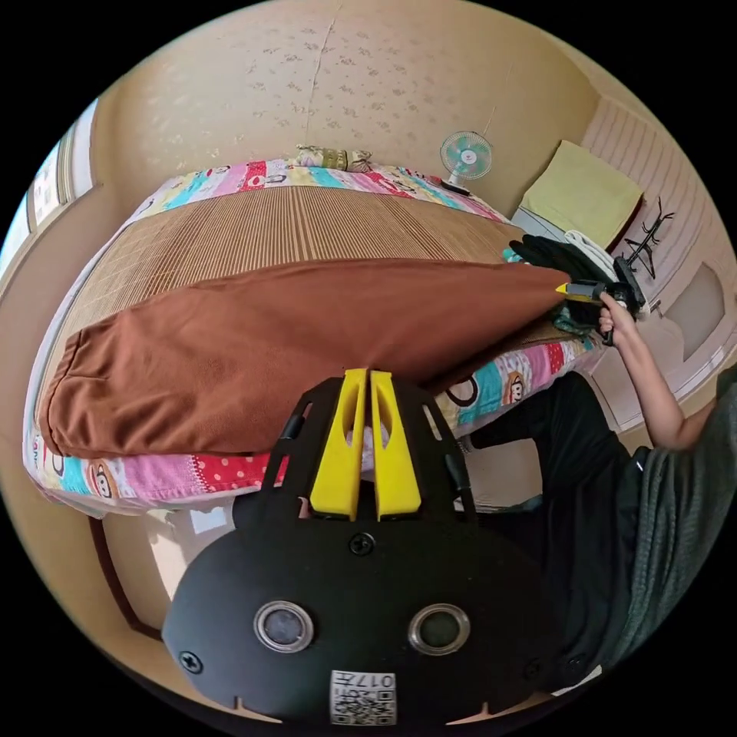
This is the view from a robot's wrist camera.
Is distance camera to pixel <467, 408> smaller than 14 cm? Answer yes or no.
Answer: No
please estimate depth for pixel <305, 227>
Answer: 0.498 m
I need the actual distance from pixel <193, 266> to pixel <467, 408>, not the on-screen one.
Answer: 0.650 m
